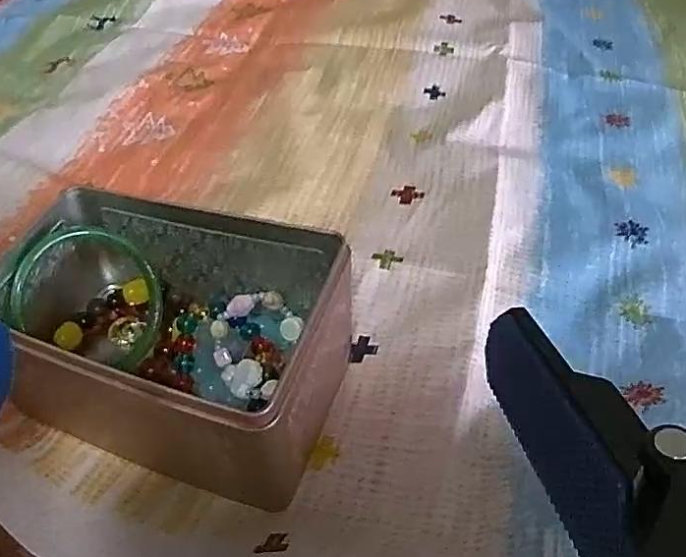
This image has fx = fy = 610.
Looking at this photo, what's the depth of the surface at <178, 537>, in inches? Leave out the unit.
8.5
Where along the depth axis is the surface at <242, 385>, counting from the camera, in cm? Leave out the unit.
25.3
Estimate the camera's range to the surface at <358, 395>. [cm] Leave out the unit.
26.5
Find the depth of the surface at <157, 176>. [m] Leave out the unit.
0.378
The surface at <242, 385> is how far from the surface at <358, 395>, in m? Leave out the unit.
0.051
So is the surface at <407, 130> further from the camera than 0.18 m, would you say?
Yep
